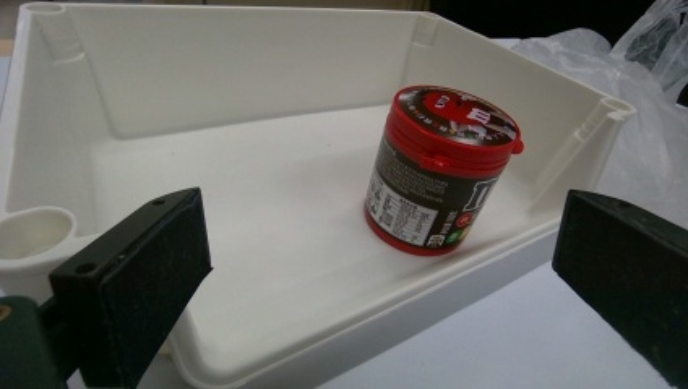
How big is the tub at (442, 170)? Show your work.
Actual size ≈ 9.0 cm
Edge pixels: (411, 252), (468, 95)
Size in the image = √((468 - 411)² + (252 - 95)²) = 167 px
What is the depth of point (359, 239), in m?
0.205
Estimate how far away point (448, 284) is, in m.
0.163
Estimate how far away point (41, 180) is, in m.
0.115
